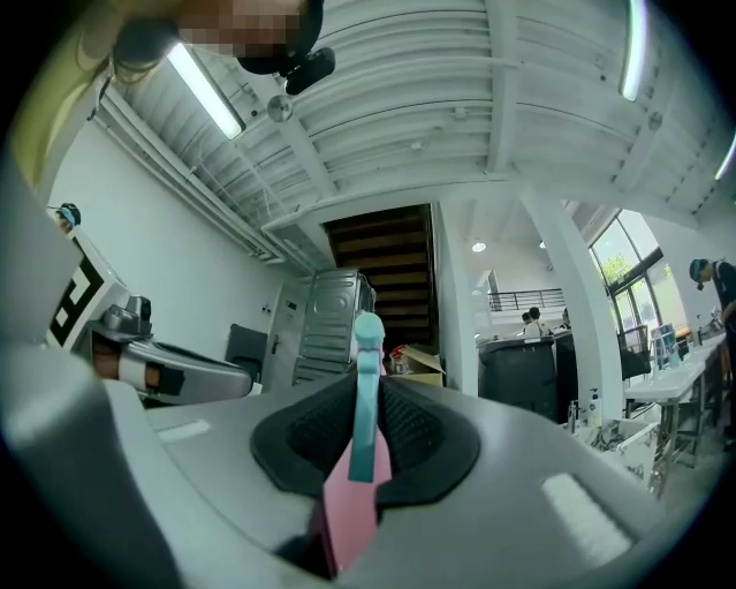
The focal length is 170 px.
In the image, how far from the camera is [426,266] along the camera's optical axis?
7.026 feet

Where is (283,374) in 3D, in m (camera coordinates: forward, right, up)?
(2.848, -1.536, -1.456)

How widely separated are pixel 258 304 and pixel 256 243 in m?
0.98

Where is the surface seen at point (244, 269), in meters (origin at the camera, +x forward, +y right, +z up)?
(2.359, -1.912, 0.389)

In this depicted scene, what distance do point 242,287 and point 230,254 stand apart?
0.53m

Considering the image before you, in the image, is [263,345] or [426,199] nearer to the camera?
[426,199]

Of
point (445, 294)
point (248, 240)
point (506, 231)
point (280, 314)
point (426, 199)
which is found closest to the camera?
point (426, 199)

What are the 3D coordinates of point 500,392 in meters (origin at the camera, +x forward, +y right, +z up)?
(0.895, 0.873, -0.651)

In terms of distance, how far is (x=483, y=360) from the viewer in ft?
3.63

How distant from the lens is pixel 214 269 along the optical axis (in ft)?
6.23

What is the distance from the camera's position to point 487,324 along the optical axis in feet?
6.57

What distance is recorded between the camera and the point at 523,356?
2.973ft

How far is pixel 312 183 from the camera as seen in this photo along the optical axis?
1.70m

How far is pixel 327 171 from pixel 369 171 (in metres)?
0.43

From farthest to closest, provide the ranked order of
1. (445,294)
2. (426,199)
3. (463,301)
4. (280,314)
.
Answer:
(280,314) > (445,294) > (426,199) > (463,301)

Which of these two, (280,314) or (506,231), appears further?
(506,231)

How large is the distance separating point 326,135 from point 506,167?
5.378ft

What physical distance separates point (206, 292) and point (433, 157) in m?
3.02

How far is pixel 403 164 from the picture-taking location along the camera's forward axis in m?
1.43

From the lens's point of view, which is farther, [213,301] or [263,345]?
[263,345]

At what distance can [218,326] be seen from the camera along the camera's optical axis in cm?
188.5

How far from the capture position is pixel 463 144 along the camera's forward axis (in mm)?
1141

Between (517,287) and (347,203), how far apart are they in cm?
683.0
